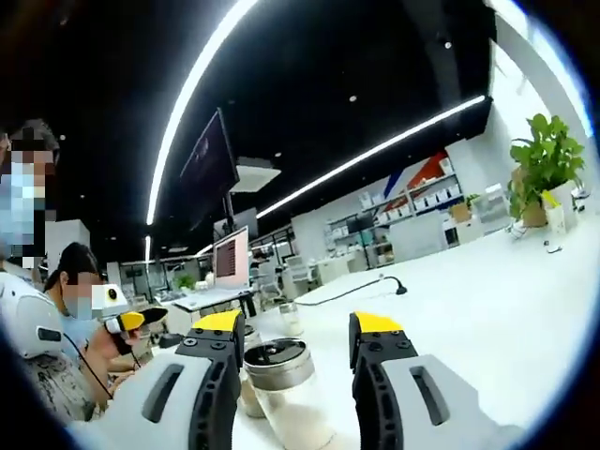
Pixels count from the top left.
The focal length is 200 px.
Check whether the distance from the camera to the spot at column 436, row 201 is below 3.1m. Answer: no
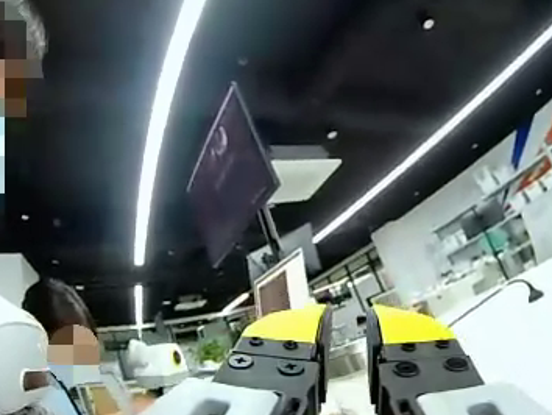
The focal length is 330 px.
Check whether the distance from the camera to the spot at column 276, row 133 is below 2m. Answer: no
